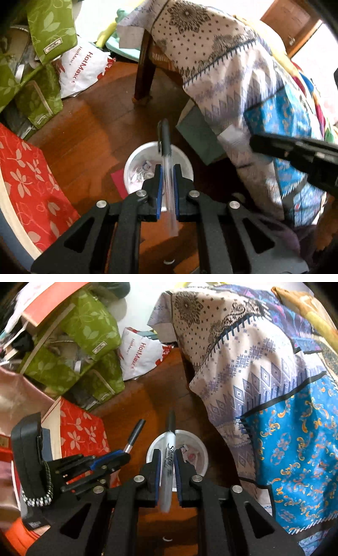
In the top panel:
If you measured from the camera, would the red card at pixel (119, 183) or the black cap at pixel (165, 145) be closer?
The black cap.
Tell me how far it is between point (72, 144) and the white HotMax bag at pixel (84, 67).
Roughly 36.3cm.
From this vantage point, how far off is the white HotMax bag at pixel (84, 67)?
Roughly 45.1cm.
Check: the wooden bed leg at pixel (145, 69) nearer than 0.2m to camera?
Nope.
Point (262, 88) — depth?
Roughly 18.0cm.
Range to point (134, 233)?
Roughly 4.8cm.
